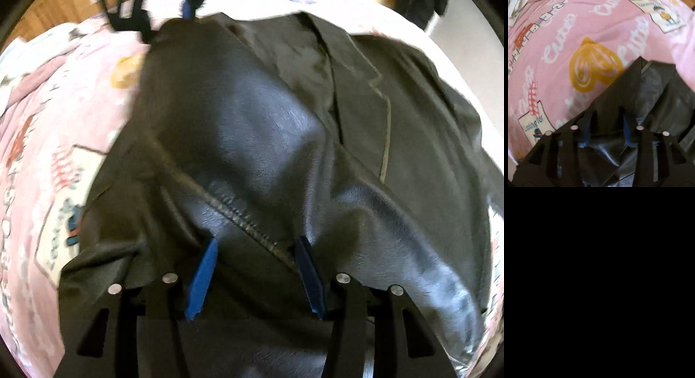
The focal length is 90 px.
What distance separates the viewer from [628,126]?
0.081 metres

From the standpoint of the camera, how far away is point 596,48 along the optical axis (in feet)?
0.567

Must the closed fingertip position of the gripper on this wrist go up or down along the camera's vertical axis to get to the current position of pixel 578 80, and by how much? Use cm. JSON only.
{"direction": "up", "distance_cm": 5.8}

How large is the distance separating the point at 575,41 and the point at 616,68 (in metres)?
0.123

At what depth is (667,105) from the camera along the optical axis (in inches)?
5.82

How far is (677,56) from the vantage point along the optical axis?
152mm

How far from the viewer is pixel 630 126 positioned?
79 mm

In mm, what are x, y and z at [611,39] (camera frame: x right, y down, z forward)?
(22, -122, 170)

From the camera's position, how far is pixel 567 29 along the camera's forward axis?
17.7 centimetres

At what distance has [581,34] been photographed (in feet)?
0.574

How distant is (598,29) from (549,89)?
0.188 m

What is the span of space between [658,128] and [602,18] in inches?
12.02

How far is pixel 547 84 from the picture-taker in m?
0.188

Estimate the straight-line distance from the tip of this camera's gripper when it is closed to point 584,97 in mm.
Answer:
66

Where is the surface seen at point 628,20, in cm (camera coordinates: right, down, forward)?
(6.9, -19.3, 16.2)

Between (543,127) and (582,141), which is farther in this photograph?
(543,127)

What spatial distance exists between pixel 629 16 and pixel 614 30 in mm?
76

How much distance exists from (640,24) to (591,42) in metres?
0.142

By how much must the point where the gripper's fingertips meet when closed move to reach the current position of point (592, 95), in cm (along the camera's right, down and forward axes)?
(-2.5, -2.7, 4.4)

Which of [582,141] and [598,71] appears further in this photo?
[598,71]

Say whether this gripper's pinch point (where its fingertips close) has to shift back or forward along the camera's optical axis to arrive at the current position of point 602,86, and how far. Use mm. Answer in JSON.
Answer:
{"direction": "forward", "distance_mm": 41}

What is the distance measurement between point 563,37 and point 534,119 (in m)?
0.241

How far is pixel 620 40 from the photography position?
0.167 meters

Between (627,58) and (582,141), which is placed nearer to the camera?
(582,141)

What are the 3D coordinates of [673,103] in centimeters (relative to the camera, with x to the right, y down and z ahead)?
(15.9, 2.6, 14.6)
